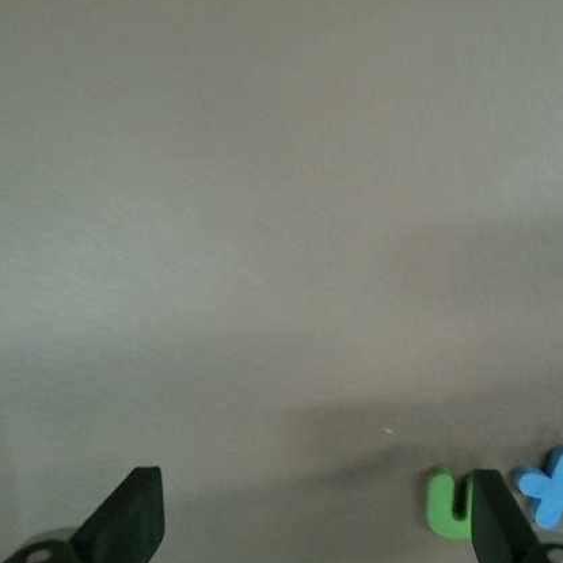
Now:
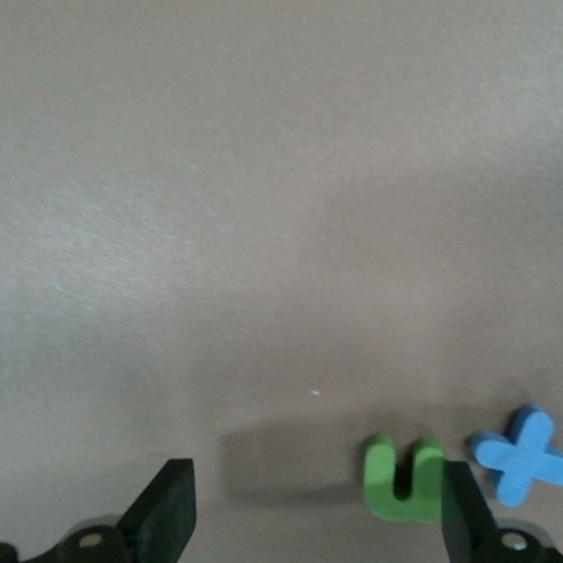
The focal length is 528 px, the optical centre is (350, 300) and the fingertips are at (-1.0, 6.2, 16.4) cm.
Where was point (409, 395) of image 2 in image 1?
[463, 435]
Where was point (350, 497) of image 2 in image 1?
[415, 516]
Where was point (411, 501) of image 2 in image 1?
[466, 521]
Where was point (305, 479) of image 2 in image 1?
[377, 501]
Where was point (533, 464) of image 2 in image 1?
out of view
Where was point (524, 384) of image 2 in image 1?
[557, 428]
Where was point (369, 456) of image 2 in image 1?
[432, 483]
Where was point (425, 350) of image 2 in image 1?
[477, 398]
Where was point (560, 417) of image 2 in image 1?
out of view
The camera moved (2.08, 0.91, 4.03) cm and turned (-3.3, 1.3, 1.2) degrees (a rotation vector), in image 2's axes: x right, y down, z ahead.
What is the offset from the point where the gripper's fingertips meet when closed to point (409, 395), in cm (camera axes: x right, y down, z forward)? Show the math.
Same point in image 1: (463, 435)
Lens distortion: small
Without the rotation = (463, 435) rotated by (3.3, -1.3, -1.2) degrees = (452, 400)
Parallax in x = 452 − 409 = 43 px
Pixels from centre = 452 − 350 = 102 px
Depth = (focal length × move right − pixels from centre × move ahead) ÷ parallax = (528 × 2.08 − 102 × 4.03) ÷ 43 = (1098.24 − 411.06) ÷ 43 = 687.18 ÷ 43 = 16.0 cm
Right of the camera = (x − centre x) × depth ÷ focal length = (409 − 350) × 16.0 ÷ 528 = 1.8 cm
Down from the camera = (y − centre y) × depth ÷ focal length = (395 − 300) × 16.0 ÷ 528 = 2.9 cm
Offset = (right, down, depth) − fingertips = (1.8, 2.9, 16.0) − (-1.0, 6.2, 16.4) = (2.8, -3.3, -0.4) cm
Between the fingers? no
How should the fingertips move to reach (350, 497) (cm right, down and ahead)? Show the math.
Same point in image 1: (415, 516)
Lens distortion: small
Without the rotation = (415, 516) rotated by (3.3, -1.3, -1.2) degrees = (406, 480)
Parallax in x = 406 − 350 = 56 px
Pixels from centre = 406 − 350 = 56 px
Depth = (focal length × move right − pixels from centre × move ahead) ÷ parallax = (528 × 2.08 − 56 × 4.03) ÷ 56 = (1098.24 − 225.68) ÷ 56 = 872.56 ÷ 56 = 15.6 cm
Right of the camera = (x − centre x) × depth ÷ focal length = (350 − 350) × 15.6 ÷ 528 = 0.0 cm
Down from the camera = (y − centre y) × depth ÷ focal length = (497 − 300) × 15.6 ÷ 528 = 5.8 cm
Offset = (right, down, depth) − fingertips = (0.0, 5.8, 15.6) − (-1.0, 6.2, 16.4) = (1.0, -0.4, -0.8) cm
Between the fingers? yes
